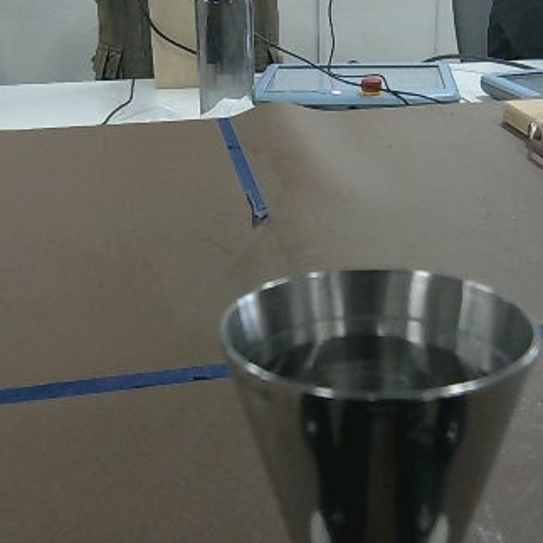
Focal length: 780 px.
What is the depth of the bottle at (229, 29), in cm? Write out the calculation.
Actual size ~ 6.6 cm
Opposite edges: (196, 31), (252, 29)
Apparent size = sqrt((252 - 196)**2 + (31 - 29)**2) = 56 px
Depth = focal length * actual size / apparent size = 780 * 6.6 / 56 = 91.9 cm
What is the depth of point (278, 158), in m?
0.58
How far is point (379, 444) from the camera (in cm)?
15.2
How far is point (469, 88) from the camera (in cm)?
126.2
